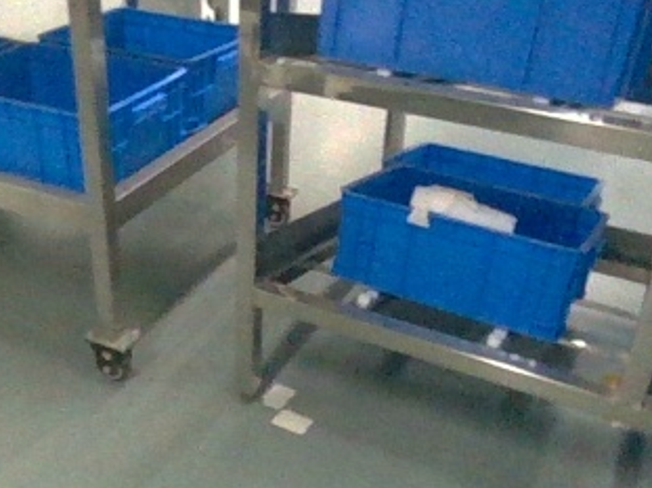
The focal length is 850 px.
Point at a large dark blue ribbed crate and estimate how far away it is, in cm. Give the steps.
Position in the image: (546, 30)
Edge pixels: (322, 4), (647, 44)
Size in the image = √((647 - 322)² + (44 - 4)²) = 327 px
True size ≈ 46.6 cm
Distance from the camera = focal length × true size / size in the image = 850 × 46.6 / 327 = 121.1 cm
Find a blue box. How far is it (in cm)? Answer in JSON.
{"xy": [518, 281], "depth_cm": 140.0}
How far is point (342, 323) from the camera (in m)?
1.46
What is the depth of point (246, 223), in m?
1.46
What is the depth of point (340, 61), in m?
1.34
